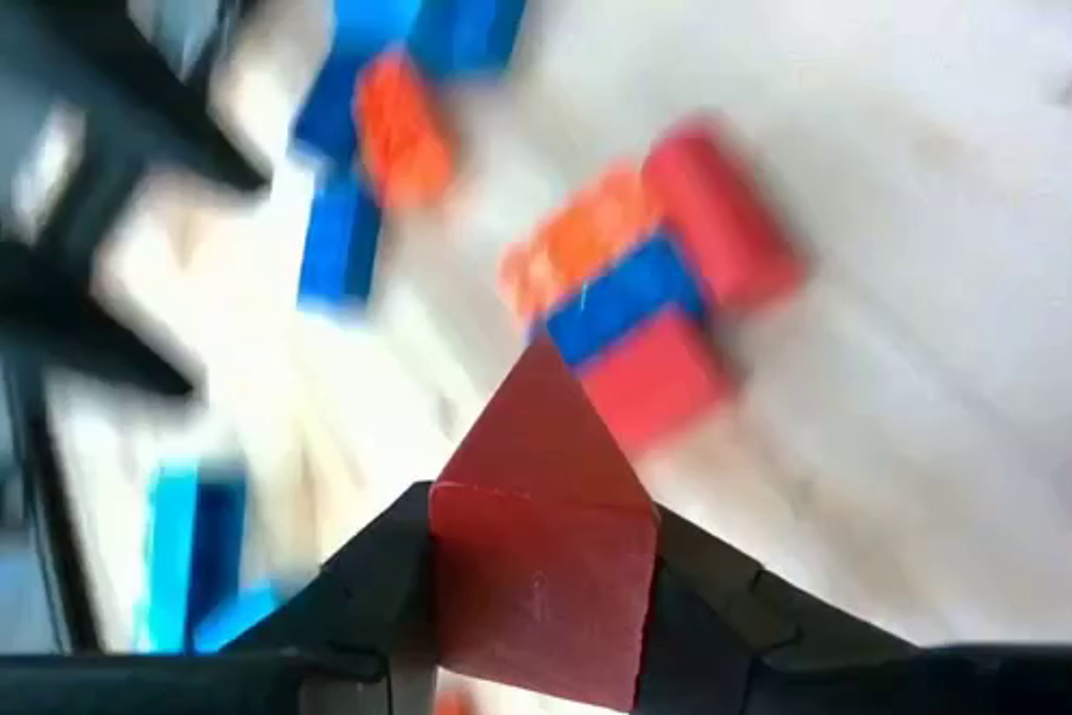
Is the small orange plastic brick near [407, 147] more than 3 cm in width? yes
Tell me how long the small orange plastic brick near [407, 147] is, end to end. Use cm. 7.4 cm
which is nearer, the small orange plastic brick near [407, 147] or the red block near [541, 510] the red block
